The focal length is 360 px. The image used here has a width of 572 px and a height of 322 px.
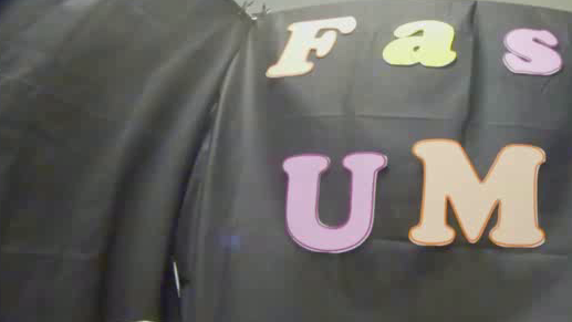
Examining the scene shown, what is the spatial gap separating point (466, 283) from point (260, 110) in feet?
2.941

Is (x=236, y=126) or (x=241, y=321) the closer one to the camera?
(x=241, y=321)

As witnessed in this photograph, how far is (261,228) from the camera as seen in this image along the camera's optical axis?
3.533 ft

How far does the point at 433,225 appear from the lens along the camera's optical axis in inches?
34.79

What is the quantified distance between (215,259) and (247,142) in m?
0.423

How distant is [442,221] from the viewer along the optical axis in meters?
0.876

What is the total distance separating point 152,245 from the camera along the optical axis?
3.606 feet

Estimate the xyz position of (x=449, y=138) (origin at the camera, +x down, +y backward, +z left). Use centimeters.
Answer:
(-8.3, -94.1, -44.2)

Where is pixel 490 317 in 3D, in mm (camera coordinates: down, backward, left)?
(459, -741, -513)

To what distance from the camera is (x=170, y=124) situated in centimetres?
118.2

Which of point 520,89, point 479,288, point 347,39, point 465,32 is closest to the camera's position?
point 479,288

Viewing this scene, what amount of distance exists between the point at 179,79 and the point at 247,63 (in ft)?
0.863

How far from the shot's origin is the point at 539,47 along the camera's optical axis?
92.5 cm

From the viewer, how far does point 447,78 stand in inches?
39.91

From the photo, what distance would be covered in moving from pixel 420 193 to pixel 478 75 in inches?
18.22

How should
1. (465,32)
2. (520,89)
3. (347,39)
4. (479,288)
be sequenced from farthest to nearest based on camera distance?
(347,39), (465,32), (520,89), (479,288)

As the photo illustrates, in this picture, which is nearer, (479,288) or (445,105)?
(479,288)

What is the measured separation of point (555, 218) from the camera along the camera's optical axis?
2.459ft

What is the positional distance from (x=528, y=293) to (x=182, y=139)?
3.919ft

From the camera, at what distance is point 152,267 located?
108.5 centimetres

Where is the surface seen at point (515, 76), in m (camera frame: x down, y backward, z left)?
(-0.337, -0.931, -0.640)

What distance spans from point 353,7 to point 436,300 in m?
1.215

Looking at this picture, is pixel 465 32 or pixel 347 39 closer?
pixel 465 32
